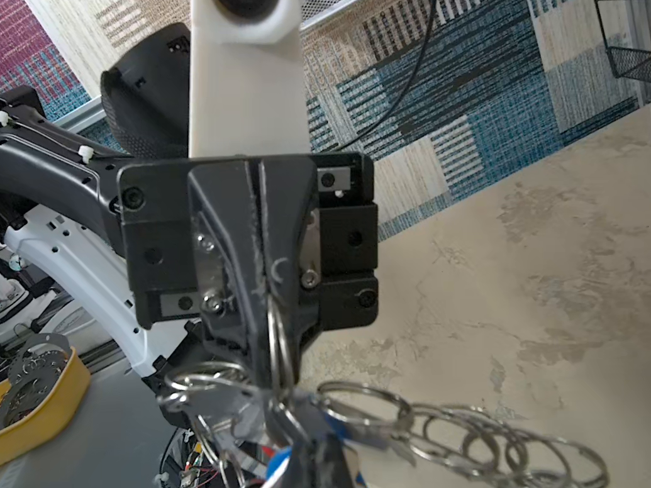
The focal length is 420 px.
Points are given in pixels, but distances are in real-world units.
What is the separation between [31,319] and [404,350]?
114.0 cm

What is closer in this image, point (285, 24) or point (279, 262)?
point (279, 262)

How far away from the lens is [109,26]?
61.1 centimetres

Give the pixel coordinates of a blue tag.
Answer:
(280, 467)

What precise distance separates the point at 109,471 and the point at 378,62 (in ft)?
2.262

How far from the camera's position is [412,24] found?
25.45 inches

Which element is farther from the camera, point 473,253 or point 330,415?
point 473,253

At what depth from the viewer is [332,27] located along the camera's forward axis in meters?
0.639

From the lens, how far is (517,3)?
64.6 cm

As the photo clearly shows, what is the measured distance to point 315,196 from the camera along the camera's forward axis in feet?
0.485

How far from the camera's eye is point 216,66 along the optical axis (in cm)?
15.2

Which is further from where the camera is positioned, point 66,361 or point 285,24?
point 66,361

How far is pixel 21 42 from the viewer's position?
610 millimetres

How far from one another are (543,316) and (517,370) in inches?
2.76

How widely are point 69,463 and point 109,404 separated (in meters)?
0.096

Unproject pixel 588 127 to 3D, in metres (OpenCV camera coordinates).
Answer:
(0.462, -0.194, 0.746)

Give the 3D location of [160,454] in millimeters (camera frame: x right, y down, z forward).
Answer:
(-220, 259, 583)

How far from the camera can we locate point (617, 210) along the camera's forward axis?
1.725 ft
